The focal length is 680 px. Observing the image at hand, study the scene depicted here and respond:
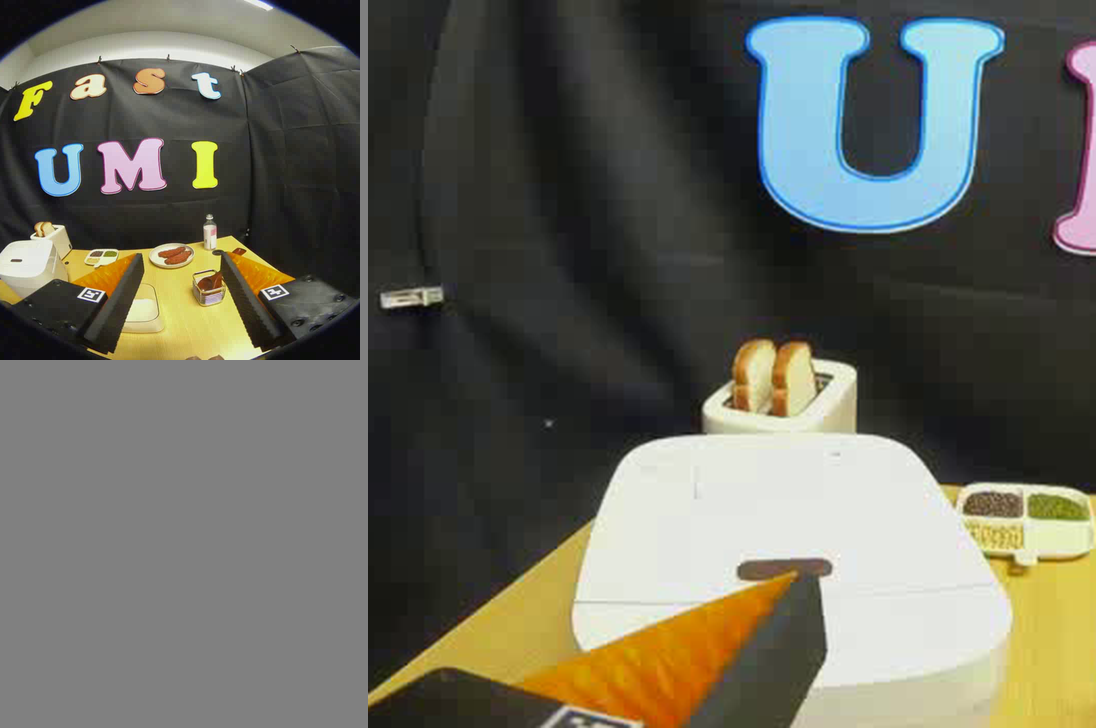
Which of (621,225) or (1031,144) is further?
(621,225)

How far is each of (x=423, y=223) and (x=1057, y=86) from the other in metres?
0.905

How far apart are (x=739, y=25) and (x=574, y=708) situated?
0.895 meters

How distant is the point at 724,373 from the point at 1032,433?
1.362 feet

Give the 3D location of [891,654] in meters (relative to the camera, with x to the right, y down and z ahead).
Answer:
(0.060, 0.151, 0.272)

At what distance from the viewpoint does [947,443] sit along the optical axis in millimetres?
819

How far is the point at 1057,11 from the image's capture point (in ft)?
2.059

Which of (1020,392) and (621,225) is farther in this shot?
(621,225)

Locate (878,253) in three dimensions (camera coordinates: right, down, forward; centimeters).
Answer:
(17.9, -15.6, 79.6)

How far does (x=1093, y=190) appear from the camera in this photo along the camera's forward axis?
0.678 meters

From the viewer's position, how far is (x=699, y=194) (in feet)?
2.824

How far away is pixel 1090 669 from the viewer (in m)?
0.423

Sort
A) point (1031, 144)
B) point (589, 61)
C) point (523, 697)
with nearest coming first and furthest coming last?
point (523, 697) → point (1031, 144) → point (589, 61)

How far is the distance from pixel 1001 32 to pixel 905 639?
75.8 cm

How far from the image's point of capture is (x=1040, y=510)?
657 mm

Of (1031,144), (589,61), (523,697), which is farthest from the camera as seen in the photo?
(589,61)

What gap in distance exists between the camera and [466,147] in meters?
0.906

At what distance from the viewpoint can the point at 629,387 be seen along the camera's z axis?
968mm

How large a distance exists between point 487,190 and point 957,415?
75.7 cm

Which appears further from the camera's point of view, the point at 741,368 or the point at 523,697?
the point at 741,368

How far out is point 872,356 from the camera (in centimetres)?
82.8

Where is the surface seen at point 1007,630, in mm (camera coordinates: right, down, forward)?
(117, 148, 273)

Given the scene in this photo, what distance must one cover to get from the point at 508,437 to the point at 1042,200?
34.07 inches
